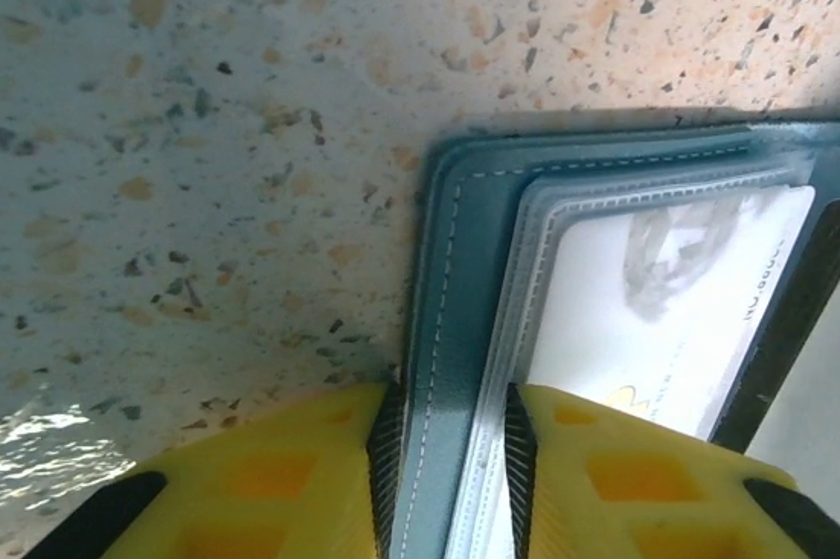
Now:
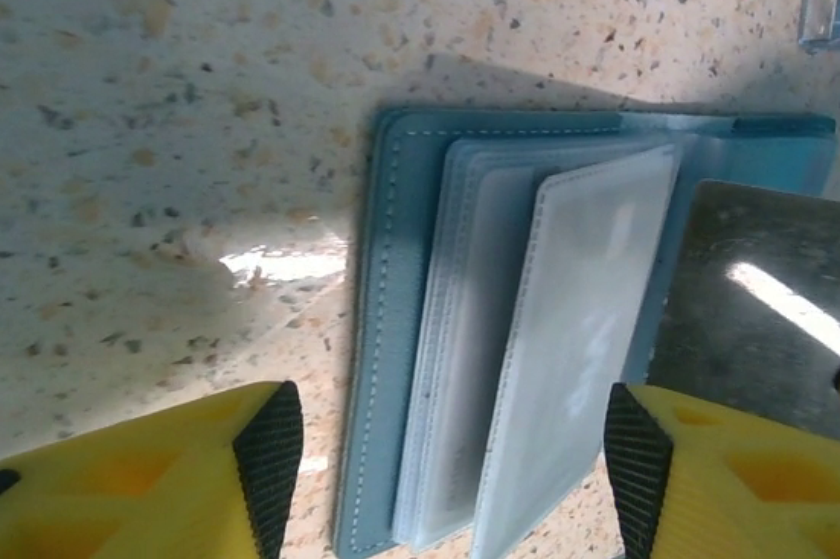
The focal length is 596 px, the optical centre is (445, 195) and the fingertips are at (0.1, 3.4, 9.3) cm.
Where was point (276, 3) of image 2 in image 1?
out of view
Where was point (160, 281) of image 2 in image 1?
[165, 338]
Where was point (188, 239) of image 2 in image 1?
[200, 289]
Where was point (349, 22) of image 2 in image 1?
[426, 3]
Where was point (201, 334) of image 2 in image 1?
[218, 395]
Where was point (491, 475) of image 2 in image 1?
out of view
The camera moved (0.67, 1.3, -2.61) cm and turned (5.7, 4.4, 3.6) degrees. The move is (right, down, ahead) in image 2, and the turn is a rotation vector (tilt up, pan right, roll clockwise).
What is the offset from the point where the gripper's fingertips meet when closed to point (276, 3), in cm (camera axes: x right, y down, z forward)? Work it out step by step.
Match in image 1: out of view, so can't triangulate
Depth by eye ≈ 8.7 cm
Right of the camera = (x − centre x) × depth / focal length = (276 − 445) × 8.7 / 596 = -2.5 cm
Down from the camera = (y − centre y) × depth / focal length = (3 − 195) × 8.7 / 596 = -2.8 cm
Offset = (right, down, depth) − fingertips = (-2.5, -2.8, 8.7) − (0.1, 3.4, 9.3) = (-2.6, -6.2, -0.6) cm
Between the fingers? no
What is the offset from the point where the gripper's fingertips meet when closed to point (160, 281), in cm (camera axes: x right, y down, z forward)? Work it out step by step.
Match in image 1: (165, 338)
Lens distortion: small
Without the rotation = (165, 338) rotated by (-5.7, -4.4, -3.6) degrees = (109, 430)
Shift in y = 430 − 281 = 149 px
Pixels from centre = 430 − 195 = 235 px
Depth = (focal length × move down − pixels from centre × move ahead) / shift = (596 × 1.3 − 235 × (-2.61)) / 149 = (774.8 − (-613.35)) / 149 = 1388.15 / 149 = 9.3 cm
Right of the camera = (x − centre x) × depth / focal length = (160 − 445) × 9.3 / 596 = -4.4 cm
Down from the camera = (y − centre y) × depth / focal length = (281 − 195) × 9.3 / 596 = 1.3 cm
Offset = (right, down, depth) − fingertips = (-4.4, 1.3, 9.3) − (0.1, 3.4, 9.3) = (-4.5, -2.1, 0.0) cm
Between the fingers? no
